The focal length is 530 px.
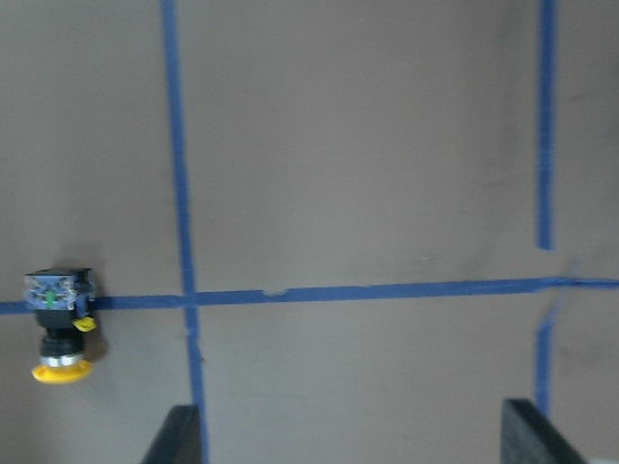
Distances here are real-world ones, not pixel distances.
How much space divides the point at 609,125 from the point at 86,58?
34.8 centimetres

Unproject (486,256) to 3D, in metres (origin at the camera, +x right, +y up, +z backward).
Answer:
(0.117, -0.016, -0.350)

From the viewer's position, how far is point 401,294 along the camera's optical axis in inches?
14.17

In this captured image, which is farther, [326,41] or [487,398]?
[487,398]

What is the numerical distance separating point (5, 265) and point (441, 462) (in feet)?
1.15

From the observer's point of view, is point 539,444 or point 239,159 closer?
point 539,444

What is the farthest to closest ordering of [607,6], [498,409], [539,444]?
[498,409] > [607,6] > [539,444]

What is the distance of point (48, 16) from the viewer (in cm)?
35.9

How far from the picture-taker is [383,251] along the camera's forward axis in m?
0.36

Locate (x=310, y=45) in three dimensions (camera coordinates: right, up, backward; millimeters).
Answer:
(1, 122, -343)

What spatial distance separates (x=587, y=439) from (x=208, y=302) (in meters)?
0.28

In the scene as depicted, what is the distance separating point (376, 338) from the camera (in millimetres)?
366

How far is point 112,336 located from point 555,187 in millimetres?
326

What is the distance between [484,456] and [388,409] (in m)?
0.07

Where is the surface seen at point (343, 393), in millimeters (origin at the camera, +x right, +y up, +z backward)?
(24, -115, -375)

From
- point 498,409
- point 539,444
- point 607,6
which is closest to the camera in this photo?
point 539,444

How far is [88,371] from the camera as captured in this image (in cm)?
38.1

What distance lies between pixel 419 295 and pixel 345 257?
0.06 metres

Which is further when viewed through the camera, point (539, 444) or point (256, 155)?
point (256, 155)

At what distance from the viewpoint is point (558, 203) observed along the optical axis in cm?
34.0

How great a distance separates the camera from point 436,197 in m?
0.35

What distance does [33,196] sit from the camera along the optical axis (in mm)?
380

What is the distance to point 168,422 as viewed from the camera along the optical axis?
0.444 feet
